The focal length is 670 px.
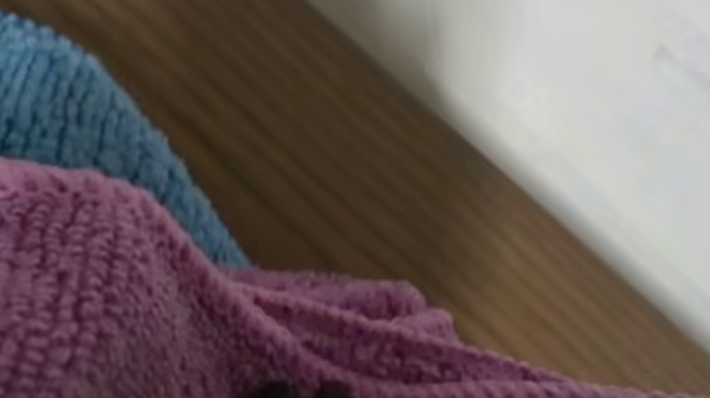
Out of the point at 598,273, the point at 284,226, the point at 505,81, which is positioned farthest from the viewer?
the point at 598,273

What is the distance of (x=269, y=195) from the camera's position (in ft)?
0.60

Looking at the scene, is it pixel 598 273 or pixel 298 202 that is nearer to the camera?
pixel 298 202

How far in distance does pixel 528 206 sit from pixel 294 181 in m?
0.09

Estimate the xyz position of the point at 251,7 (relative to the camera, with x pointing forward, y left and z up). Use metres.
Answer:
(0.188, 0.030, 0.055)

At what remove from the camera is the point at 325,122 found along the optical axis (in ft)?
0.65

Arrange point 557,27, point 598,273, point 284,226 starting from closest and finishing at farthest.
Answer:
point 284,226 → point 557,27 → point 598,273

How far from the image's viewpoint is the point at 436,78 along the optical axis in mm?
227

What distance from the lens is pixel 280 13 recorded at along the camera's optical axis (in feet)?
0.63

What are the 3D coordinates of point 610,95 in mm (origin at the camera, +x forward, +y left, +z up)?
(229, -85, 35)

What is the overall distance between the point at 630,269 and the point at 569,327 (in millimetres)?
46

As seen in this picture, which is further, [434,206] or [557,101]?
[557,101]

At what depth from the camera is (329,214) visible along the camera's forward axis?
193mm

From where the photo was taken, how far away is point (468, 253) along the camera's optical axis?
222mm

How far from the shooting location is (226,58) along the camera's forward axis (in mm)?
181

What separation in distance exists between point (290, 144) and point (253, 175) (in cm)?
1.5

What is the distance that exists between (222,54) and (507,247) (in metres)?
0.12

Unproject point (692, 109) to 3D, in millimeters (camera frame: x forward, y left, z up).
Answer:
(222, -108, 29)

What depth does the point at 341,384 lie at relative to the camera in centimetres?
10.0

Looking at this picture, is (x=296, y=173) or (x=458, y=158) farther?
(x=458, y=158)

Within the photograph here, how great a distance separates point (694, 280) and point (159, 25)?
0.23 meters

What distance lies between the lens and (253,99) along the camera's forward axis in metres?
0.18

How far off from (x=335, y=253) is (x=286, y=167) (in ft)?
0.09
